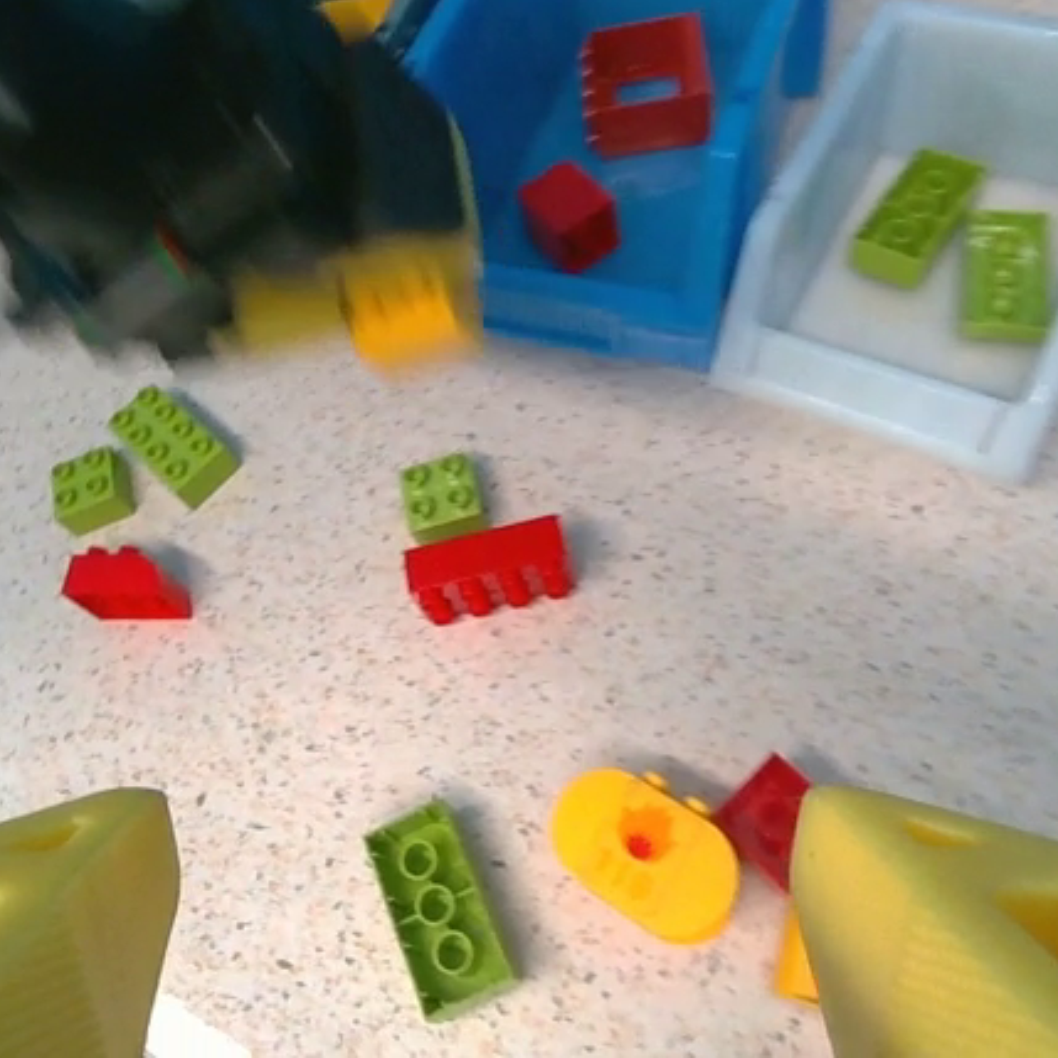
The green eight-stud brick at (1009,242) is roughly 3.2 centimeters across.
